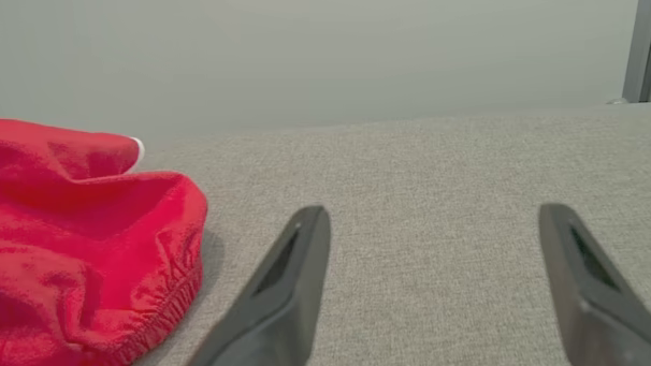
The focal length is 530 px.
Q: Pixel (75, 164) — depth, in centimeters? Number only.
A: 26.7
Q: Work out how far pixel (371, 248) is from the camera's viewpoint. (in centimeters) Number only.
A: 28.8
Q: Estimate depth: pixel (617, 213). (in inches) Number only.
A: 10.8
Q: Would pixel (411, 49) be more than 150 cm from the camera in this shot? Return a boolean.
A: false
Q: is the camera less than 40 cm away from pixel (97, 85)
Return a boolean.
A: false
